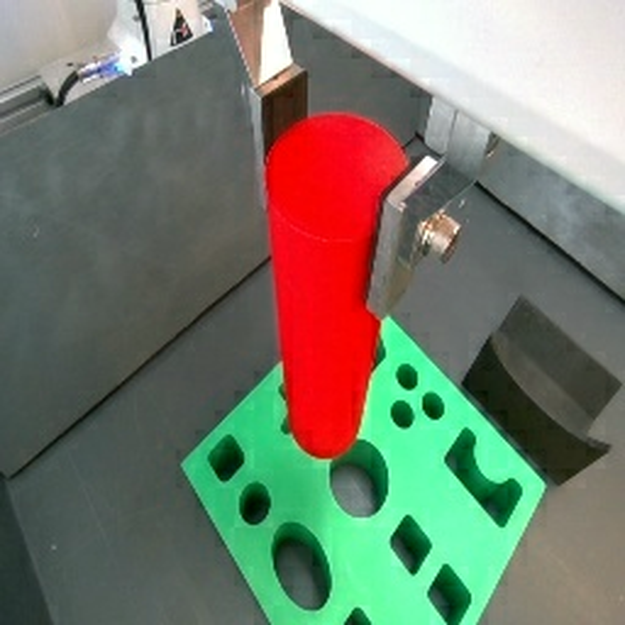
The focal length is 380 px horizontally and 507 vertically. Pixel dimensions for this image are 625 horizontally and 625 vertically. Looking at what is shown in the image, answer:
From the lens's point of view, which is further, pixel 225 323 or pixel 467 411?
pixel 225 323

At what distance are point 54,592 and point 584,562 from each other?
1.547 ft

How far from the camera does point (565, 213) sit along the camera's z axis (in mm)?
500

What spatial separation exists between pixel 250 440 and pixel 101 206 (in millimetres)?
237

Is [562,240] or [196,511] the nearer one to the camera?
[196,511]

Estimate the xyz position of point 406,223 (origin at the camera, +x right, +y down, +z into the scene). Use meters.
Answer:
(0.030, -0.020, 0.112)

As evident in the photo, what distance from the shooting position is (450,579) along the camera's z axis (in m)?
0.309

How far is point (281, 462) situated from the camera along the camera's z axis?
33.2cm

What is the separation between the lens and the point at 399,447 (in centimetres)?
34.2

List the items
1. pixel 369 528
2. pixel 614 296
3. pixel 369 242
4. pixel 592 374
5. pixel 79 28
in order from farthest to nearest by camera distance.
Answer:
pixel 79 28 > pixel 614 296 > pixel 592 374 > pixel 369 528 > pixel 369 242

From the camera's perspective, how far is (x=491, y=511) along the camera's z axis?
355mm

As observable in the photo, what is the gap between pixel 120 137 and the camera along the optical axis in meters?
0.392

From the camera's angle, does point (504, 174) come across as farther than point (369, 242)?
Yes

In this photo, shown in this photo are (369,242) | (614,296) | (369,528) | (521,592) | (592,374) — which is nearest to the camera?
(369,242)

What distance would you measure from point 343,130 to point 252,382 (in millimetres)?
309

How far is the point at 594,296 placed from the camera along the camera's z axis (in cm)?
49.3

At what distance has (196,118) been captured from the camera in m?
0.433

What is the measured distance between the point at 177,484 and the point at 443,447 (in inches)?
9.93

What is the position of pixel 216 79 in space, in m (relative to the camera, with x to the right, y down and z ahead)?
(-0.103, -0.205, 0.440)

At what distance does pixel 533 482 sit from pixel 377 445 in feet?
0.451

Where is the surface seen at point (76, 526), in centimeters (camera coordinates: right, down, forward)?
(-21.0, 14.6, 34.9)

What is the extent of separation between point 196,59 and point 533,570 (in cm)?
51.4

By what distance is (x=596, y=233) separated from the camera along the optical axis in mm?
482
